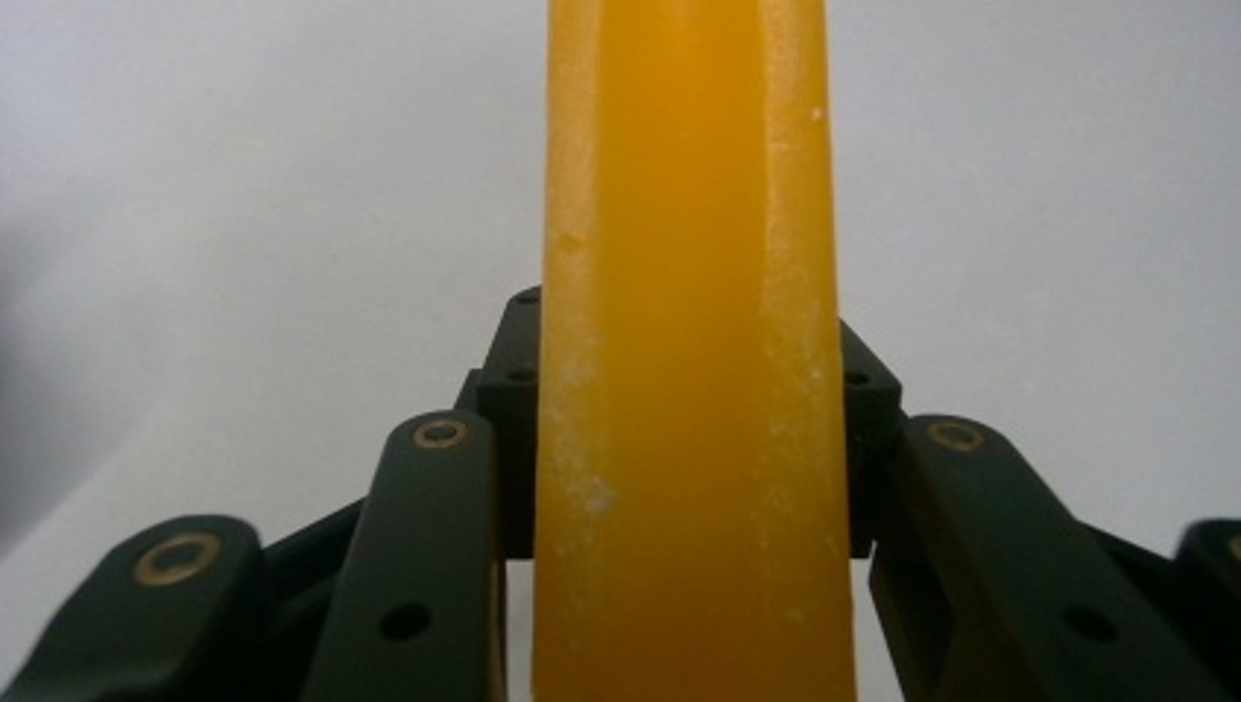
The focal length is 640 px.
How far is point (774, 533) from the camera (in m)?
0.071
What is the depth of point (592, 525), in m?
0.071
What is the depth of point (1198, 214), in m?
0.204
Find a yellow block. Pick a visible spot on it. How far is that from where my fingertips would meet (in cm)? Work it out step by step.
Where the fingertips would meet: pixel (648, 323), depth ≈ 10.8 cm
Yellow block: pixel (695, 606), depth ≈ 7.0 cm
Forward = object depth - fingertip depth = 7.0 - 10.8 = -3.8 cm
Right of the fingertips ≈ 0.3 cm
Down from the fingertips ≈ 3.3 cm
Straight-line distance = sqrt(forward^2 + right^2 + down^2) = sqrt((-3.8)^2 + 0.3^2 + 3.3^2) = 5.0 cm
